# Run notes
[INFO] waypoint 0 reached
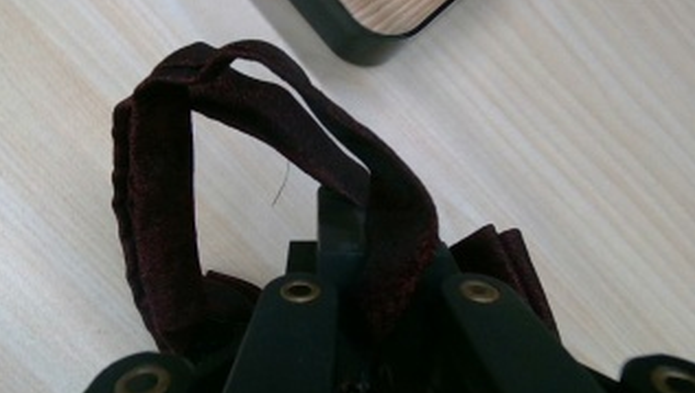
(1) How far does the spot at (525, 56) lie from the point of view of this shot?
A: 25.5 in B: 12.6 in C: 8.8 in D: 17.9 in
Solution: C
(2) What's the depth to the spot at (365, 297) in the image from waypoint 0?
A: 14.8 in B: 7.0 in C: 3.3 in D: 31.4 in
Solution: C
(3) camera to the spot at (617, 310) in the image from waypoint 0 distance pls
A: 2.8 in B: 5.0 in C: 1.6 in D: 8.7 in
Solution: D
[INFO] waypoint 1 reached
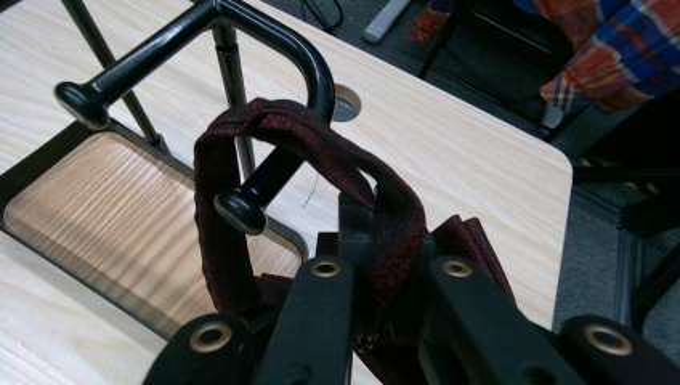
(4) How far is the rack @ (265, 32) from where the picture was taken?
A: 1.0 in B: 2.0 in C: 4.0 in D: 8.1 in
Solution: C
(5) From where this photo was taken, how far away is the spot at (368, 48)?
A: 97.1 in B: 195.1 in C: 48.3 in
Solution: C
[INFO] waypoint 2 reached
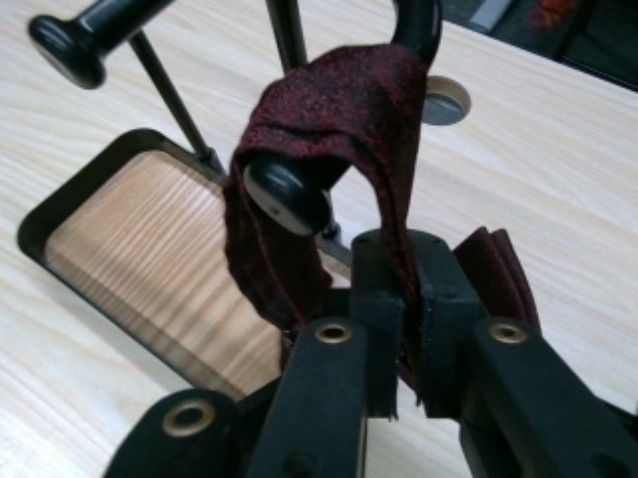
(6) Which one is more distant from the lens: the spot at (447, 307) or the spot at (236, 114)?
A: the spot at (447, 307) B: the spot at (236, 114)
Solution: B
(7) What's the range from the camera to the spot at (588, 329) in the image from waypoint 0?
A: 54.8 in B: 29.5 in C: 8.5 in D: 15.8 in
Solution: C
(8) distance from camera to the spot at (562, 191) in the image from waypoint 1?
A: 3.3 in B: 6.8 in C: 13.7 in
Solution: C
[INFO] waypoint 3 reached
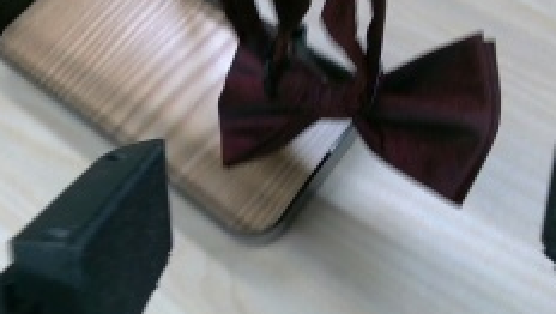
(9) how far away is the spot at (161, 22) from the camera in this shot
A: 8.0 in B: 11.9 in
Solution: B
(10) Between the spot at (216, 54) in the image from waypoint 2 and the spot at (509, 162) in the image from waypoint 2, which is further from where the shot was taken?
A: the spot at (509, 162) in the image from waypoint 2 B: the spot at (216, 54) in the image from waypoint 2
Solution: B
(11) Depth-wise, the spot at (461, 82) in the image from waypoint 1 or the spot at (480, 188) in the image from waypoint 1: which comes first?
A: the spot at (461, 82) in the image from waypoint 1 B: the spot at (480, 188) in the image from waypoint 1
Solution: B
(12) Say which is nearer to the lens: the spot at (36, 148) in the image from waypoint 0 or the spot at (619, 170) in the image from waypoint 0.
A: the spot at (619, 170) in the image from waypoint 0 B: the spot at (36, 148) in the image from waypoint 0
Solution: B
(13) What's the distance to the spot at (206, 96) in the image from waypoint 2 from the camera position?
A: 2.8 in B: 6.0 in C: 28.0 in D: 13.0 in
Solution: D
